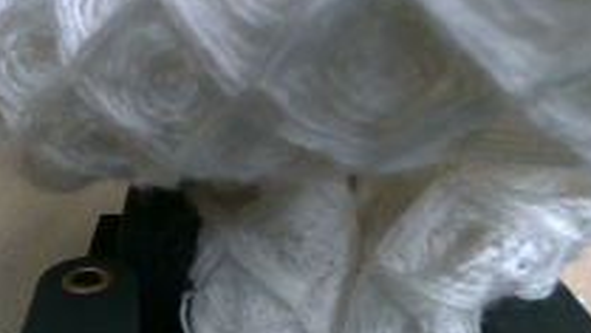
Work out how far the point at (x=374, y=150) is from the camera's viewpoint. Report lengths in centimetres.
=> 5.6 centimetres.
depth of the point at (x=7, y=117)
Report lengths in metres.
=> 0.058 metres.
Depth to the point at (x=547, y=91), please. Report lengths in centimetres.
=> 5.2 centimetres.
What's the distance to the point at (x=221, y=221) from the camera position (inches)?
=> 2.8 inches.
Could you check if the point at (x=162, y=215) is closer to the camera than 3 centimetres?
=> No.
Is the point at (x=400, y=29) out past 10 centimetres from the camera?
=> No.
